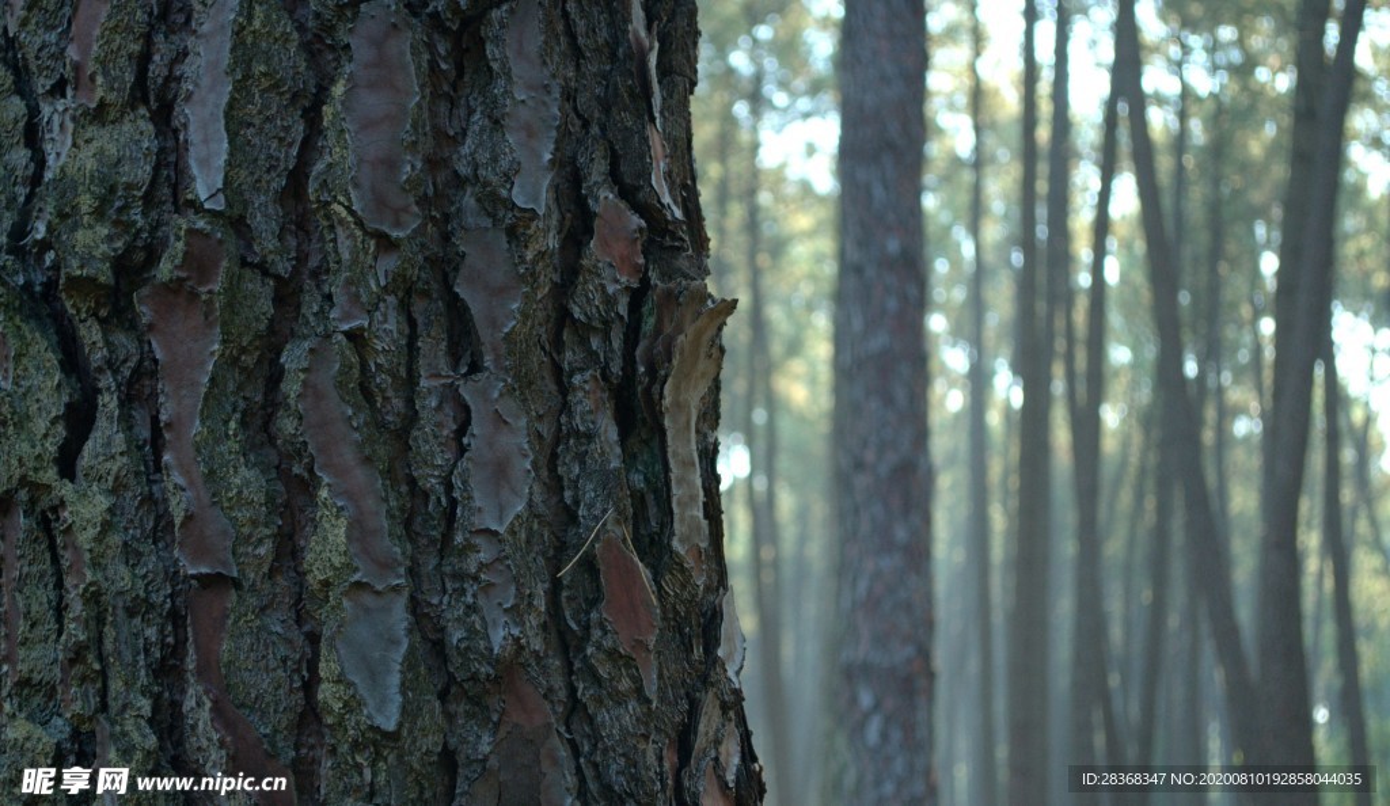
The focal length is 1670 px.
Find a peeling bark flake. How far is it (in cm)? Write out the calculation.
Pixel: (183, 395)
Edge pixels: (189, 231), (200, 573)
Size in the image = √((200 - 189)² + (573 - 231)²) = 342 px
Physical size ≈ 14.0 cm
Depth = focal length × physical size / size in the image = 1670 × 14.0 / 342 = 68.4 cm
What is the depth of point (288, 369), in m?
0.685
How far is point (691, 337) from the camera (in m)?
0.710
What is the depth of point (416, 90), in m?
0.694
